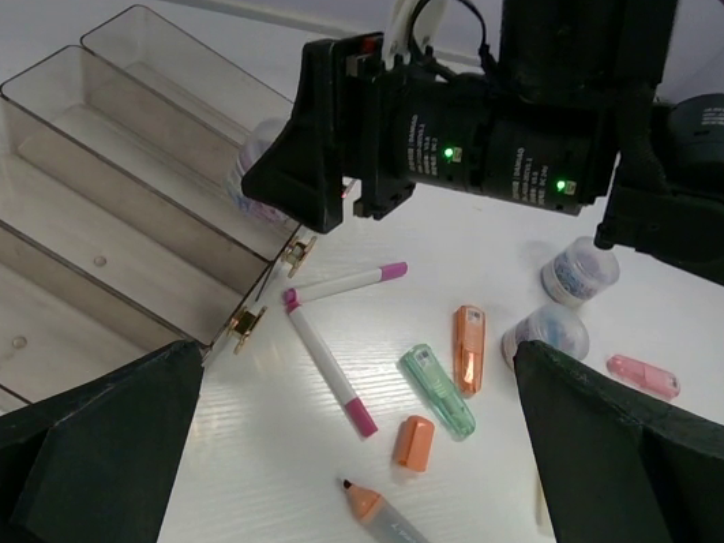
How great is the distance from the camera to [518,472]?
43.7 cm

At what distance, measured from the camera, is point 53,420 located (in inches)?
3.51

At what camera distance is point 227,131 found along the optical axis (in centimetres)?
50.3

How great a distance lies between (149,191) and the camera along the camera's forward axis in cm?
37.9

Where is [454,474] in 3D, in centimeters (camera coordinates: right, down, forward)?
(7.4, 16.1, 41.5)

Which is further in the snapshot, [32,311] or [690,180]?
[32,311]

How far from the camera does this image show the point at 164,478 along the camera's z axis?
0.413 ft

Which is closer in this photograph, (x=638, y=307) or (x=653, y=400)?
(x=653, y=400)

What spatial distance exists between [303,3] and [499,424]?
0.528 m

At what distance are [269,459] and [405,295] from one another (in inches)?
7.52

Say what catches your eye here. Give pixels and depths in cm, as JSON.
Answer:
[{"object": "green stick", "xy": [438, 390], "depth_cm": 43.6}, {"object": "orange stick", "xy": [469, 345], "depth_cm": 47.2}, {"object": "uncapped orange-tipped marker", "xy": [394, 532], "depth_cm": 36.7}, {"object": "orange cap", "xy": [413, 441], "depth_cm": 40.3}, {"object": "pink stick", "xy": [644, 374], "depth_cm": 54.1}]

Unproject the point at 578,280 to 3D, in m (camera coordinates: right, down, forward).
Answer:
(0.217, 0.009, 0.527)

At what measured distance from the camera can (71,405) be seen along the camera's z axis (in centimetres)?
9.7

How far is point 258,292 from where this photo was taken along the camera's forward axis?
392 mm

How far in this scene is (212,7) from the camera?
0.597 meters

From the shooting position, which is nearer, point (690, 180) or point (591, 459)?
point (591, 459)

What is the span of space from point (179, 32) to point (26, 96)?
13.5 centimetres

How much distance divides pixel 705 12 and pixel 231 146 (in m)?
0.763
